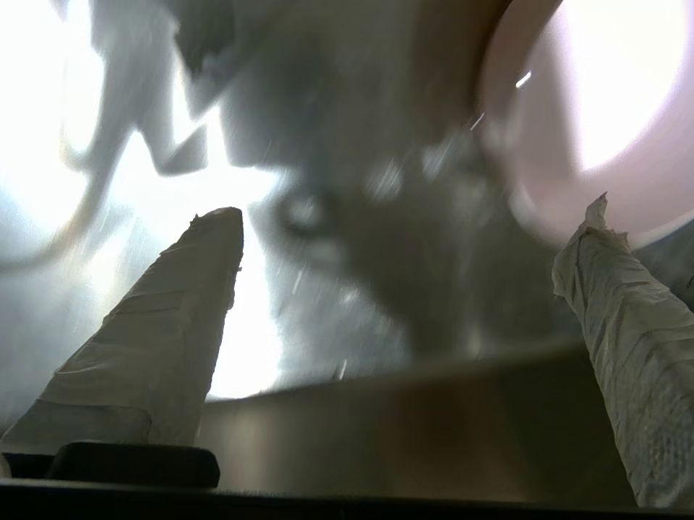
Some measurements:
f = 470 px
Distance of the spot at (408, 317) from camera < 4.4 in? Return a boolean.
False

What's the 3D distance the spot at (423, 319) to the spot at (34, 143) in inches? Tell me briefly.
Estimated: 7.4 in.

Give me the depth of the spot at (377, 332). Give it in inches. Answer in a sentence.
That's 9.8 in.

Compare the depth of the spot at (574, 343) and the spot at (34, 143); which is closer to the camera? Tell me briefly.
Looks like the spot at (34, 143).

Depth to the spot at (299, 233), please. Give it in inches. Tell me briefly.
Around 8.4 in.

